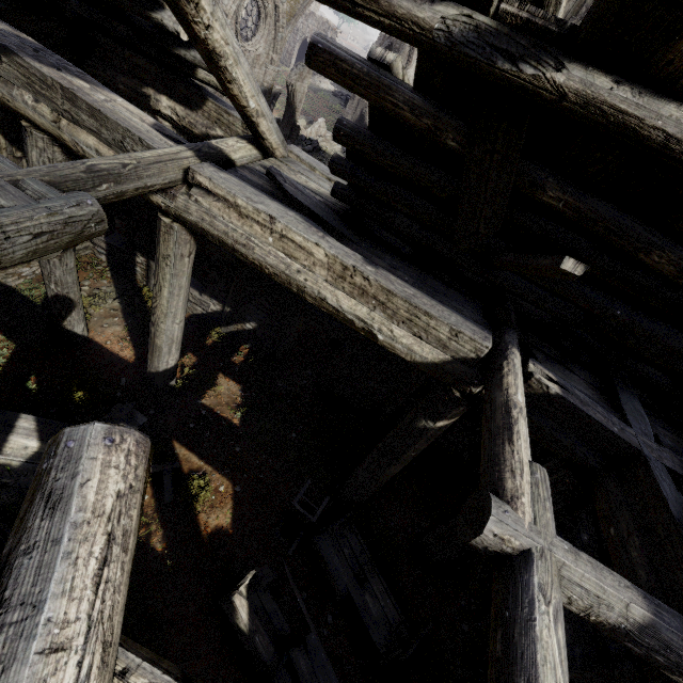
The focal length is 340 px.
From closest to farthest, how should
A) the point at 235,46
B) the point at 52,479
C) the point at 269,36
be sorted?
the point at 52,479 < the point at 235,46 < the point at 269,36

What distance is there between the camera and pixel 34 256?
2793 mm

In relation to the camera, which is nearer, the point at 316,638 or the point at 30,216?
the point at 30,216

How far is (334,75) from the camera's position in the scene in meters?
2.60

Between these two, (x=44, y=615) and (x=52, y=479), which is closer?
(x=44, y=615)

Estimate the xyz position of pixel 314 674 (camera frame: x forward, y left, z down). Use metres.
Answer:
(5.08, 0.40, 4.96)

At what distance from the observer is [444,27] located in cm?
186

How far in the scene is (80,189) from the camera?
3258 millimetres

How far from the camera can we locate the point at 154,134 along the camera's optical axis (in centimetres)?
440

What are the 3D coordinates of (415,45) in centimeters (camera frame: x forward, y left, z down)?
(199, -43, -173)

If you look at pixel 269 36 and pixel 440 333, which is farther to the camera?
pixel 269 36

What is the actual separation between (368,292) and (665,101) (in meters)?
2.93

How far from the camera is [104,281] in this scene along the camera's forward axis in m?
9.46

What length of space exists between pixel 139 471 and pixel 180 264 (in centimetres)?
436

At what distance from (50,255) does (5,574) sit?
8.86ft

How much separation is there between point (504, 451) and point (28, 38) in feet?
25.8

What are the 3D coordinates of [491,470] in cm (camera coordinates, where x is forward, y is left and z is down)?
(295, -129, 111)

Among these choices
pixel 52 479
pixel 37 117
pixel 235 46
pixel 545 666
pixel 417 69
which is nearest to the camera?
pixel 52 479

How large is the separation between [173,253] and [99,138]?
1.63 metres

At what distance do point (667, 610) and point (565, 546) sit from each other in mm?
830

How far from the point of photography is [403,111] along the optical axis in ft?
8.43

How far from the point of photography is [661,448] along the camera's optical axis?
432 cm

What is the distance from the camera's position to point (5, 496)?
17.1 ft
